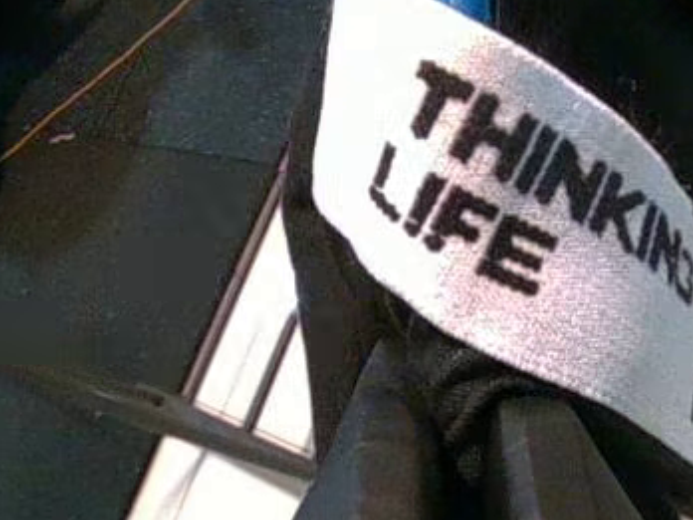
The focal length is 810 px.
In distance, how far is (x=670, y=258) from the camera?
83 millimetres

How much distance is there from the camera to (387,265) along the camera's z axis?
3.40 inches

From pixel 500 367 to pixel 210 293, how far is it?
1059 millimetres

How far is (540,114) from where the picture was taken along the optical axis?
0.077m

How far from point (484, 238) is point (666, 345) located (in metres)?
0.026

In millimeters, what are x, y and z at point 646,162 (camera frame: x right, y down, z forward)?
(30, -10, 79)

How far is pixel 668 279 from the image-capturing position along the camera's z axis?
0.273 feet

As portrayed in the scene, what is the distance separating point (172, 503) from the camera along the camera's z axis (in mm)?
1037

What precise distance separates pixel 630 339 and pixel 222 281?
3.415ft

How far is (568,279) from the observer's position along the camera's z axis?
0.079 m

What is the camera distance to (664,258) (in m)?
0.082

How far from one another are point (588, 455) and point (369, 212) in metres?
0.033

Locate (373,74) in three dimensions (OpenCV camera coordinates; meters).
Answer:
(0.003, -0.019, 0.084)

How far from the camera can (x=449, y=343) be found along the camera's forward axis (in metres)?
0.083

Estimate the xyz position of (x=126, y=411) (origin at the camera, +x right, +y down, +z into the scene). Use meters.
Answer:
(-0.174, 0.121, 0.650)

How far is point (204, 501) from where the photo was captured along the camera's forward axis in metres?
1.011
